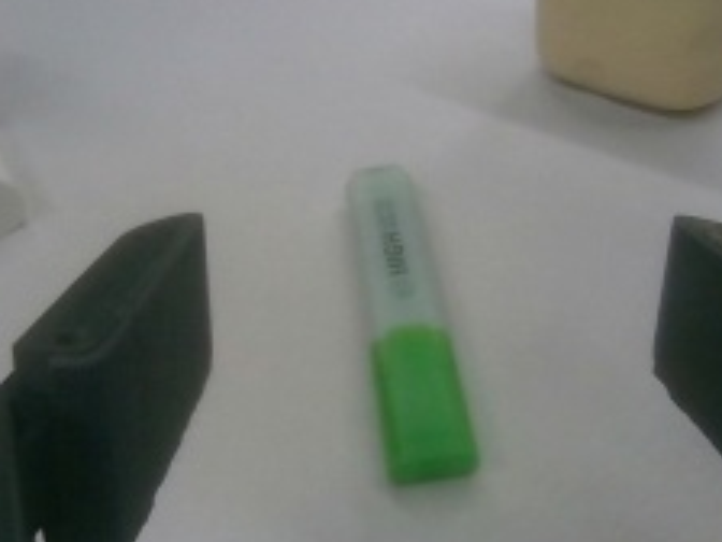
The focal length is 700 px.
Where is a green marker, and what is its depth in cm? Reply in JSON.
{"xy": [423, 417], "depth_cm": 18.3}
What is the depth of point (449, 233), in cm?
25.3
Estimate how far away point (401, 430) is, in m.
0.183
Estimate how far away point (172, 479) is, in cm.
19.3
